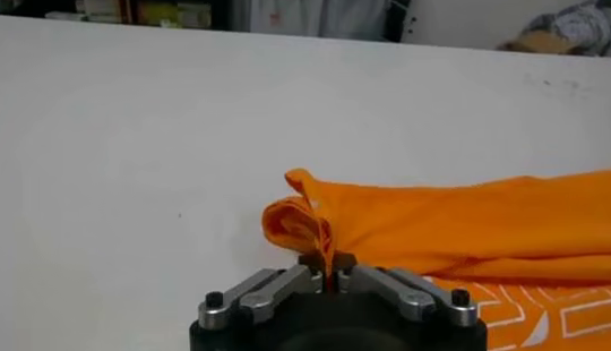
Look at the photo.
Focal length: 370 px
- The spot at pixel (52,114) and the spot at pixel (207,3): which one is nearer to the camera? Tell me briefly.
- The spot at pixel (52,114), it seems.
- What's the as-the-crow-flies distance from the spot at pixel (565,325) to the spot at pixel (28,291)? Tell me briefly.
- Around 32.0 cm, point to point.
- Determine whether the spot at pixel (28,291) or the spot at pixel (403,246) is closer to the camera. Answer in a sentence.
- The spot at pixel (28,291) is closer.
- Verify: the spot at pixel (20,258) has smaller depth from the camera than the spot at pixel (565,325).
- yes
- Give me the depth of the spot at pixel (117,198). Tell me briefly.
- About 25.1 cm from the camera.
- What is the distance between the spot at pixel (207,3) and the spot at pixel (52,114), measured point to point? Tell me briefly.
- 153.2 cm or so.
